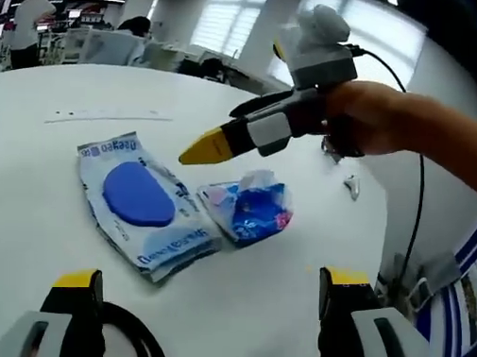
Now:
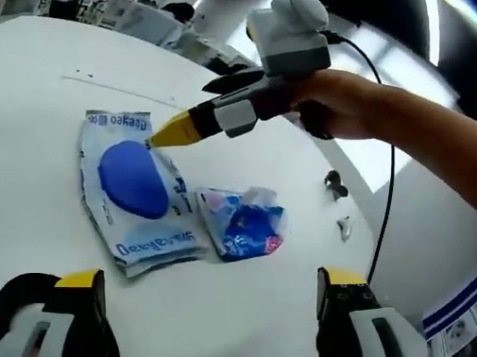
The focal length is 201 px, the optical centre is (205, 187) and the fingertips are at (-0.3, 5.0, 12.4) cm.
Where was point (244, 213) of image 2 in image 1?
[246, 198]
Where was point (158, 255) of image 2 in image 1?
[176, 256]
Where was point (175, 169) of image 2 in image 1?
[172, 176]
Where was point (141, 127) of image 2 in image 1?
[131, 148]
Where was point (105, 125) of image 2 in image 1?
[98, 155]
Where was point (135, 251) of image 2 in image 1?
[155, 258]
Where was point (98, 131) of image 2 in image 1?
[94, 162]
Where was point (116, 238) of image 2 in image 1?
[136, 251]
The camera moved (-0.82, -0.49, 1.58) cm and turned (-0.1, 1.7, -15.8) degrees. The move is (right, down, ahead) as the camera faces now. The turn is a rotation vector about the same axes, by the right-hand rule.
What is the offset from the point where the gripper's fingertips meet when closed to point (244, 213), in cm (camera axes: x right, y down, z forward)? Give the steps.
In image 1: (246, 198)
Lens distortion: small
With the camera's turn undone = (246, 198) rotated by (0.1, -1.7, 15.8) degrees = (235, 207)
Shift in x = 235 - 244 = -9 px, too small to triangulate
Estimated depth ~ 26.2 cm
Right of the camera = (x - centre x) * depth / focal length = (244 - 205) * 26.2 / 201 = 5.1 cm
Down from the camera = (y - centre y) * depth / focal length = (213 - 187) * 26.2 / 201 = 3.4 cm
Offset = (right, down, depth) - fingertips = (5.1, 3.4, 26.2) - (-0.3, 5.0, 12.4) = (5.4, -1.6, 13.8) cm
Between the fingers? no
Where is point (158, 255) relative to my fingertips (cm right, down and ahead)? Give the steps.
In image 1: (176, 256)
Lens distortion: too large to triangulate
Estimated depth ~ 16.6 cm
Right of the camera ~ -4.2 cm
Down from the camera ~ 6.0 cm
Offset = (right, down, depth) - fingertips = (-4.2, 6.0, 16.6) - (-0.3, 5.0, 12.4) = (-3.9, 1.0, 4.2) cm
Between the fingers? no
